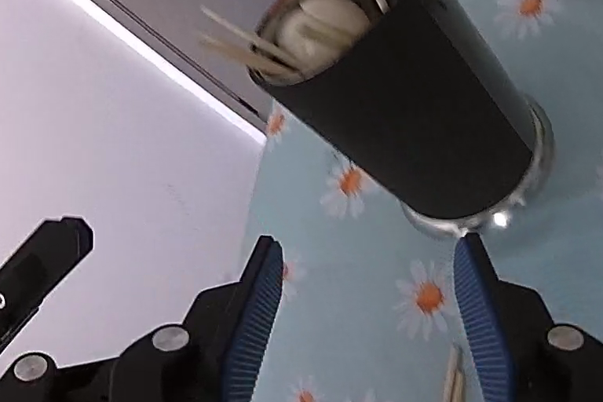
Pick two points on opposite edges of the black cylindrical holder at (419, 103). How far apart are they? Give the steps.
Physical span ≈ 9.6 cm
Edge pixels: (346, 155), (465, 13)
Apparent span = √((465 - 346)² + (155 - 13)²) = 185 px
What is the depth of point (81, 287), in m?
1.23
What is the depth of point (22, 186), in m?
1.16
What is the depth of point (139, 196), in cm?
150.5
